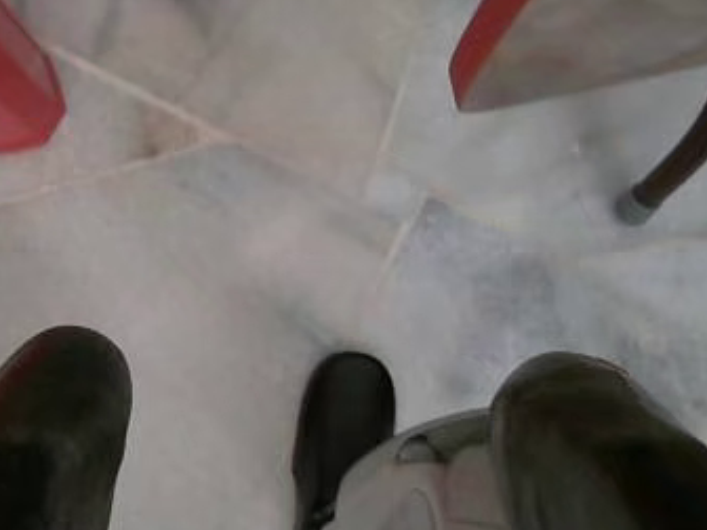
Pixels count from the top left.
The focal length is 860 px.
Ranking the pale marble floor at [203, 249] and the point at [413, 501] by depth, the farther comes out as the pale marble floor at [203, 249].
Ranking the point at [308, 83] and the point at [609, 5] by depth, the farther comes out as the point at [308, 83].
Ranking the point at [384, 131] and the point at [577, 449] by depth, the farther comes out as the point at [384, 131].
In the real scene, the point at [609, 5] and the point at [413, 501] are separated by 167 millimeters, point to point.
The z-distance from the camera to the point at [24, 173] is 627 millimeters.
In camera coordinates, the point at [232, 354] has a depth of 639 millimeters.
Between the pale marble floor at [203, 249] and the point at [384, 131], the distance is 162 millimeters.
